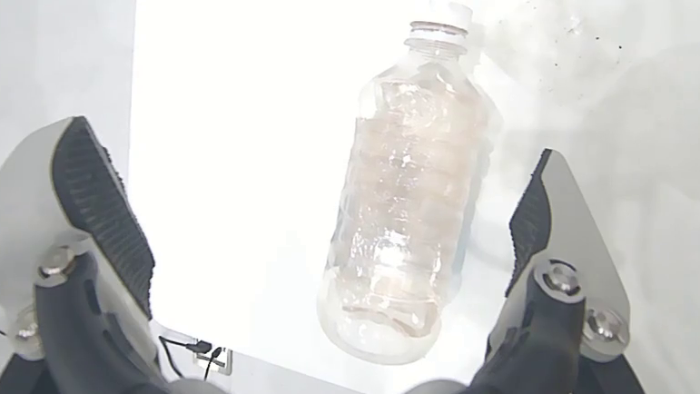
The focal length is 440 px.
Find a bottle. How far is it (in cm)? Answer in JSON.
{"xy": [421, 120], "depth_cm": 21.0}
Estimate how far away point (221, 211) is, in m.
0.31
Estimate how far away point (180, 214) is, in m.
0.33
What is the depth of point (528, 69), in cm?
23.6
